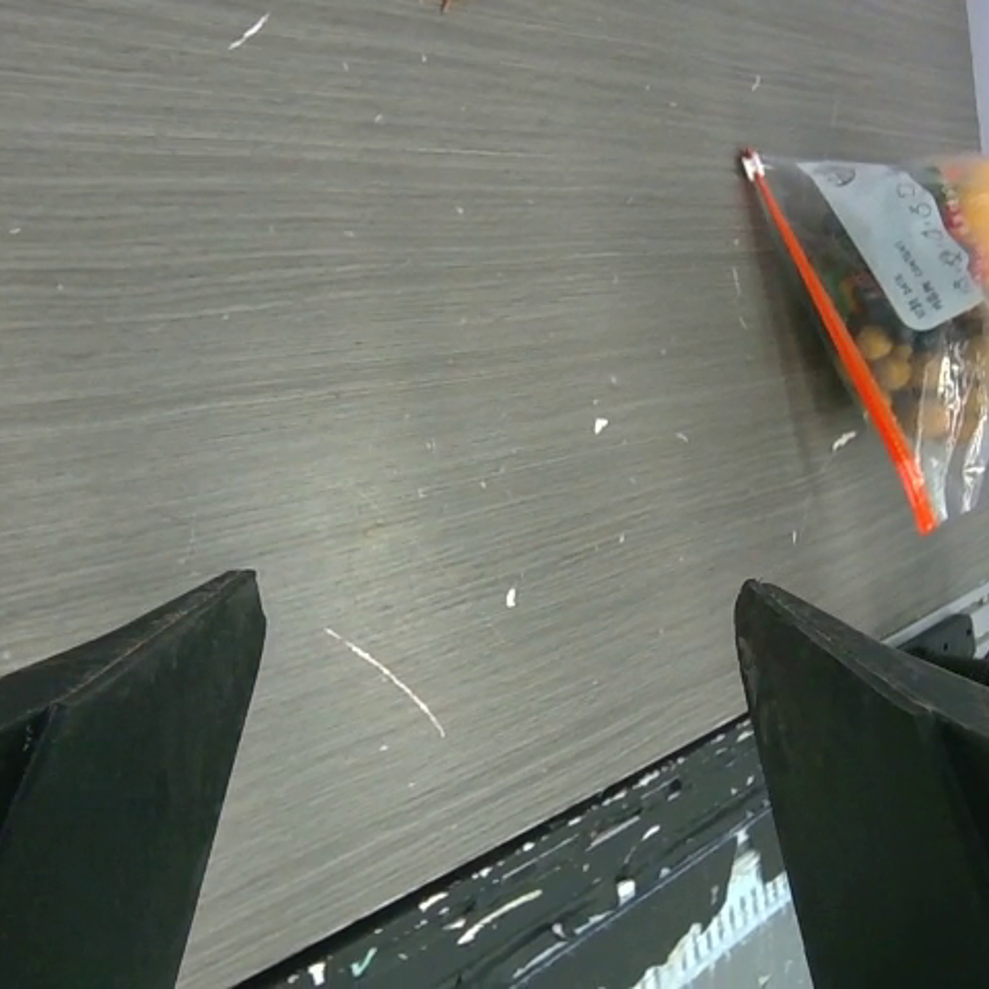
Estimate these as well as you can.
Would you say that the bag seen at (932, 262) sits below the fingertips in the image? No.
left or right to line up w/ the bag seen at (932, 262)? The answer is right.
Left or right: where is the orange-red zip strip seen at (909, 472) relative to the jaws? Right!
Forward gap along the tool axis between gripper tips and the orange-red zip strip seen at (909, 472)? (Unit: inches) 9.3 in more.
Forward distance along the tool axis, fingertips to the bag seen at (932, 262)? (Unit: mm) Roughly 325 mm.
